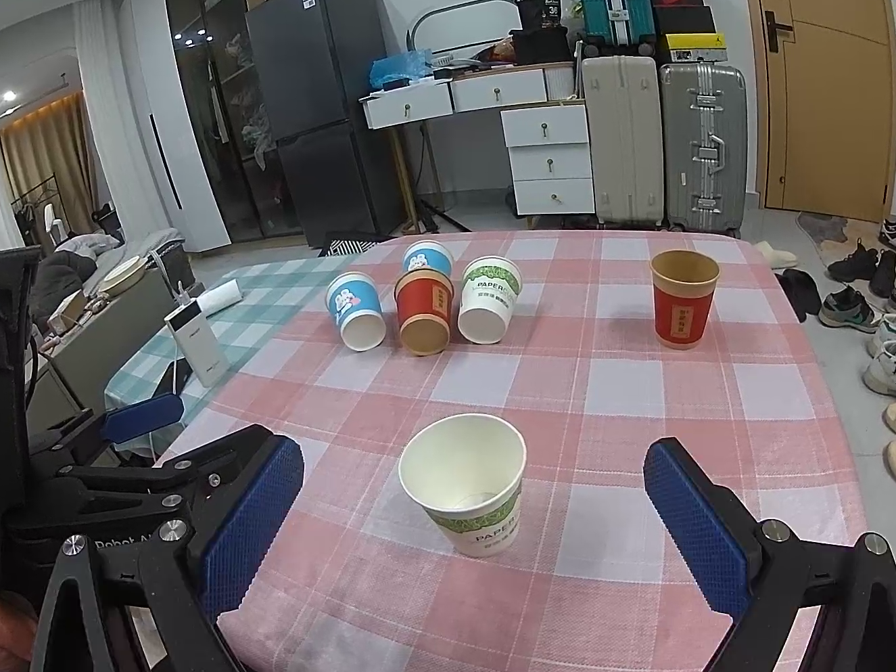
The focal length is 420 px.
Poking the black phone seen at (170,383) so it moves away from the image's vertical centre line: left or right side? -> Right
After a left-right flip of the image, is the black phone seen at (170,383) to the right or left of the red cup seen at (422,291)? -> Right
